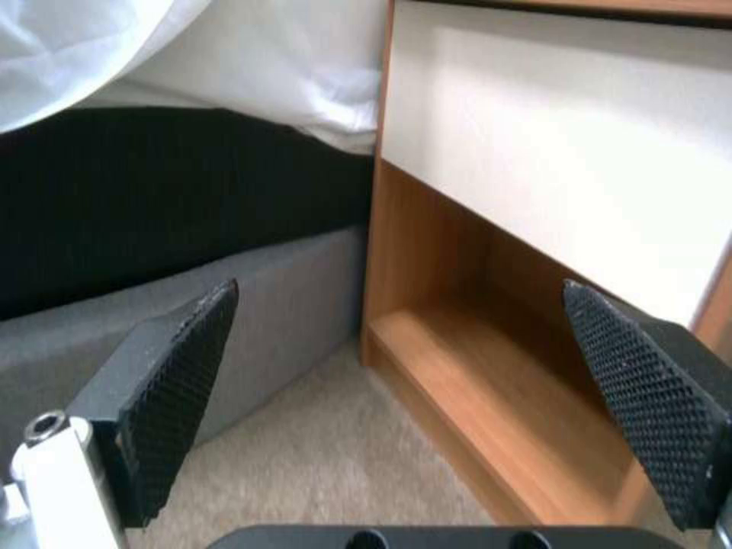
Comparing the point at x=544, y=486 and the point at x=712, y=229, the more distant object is the point at x=544, y=486.
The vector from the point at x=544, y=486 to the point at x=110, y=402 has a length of 0.452 m.
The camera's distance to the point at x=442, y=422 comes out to 0.496 m.
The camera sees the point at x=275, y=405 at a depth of 0.539 m.
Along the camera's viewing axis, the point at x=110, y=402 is 0.070 m out.
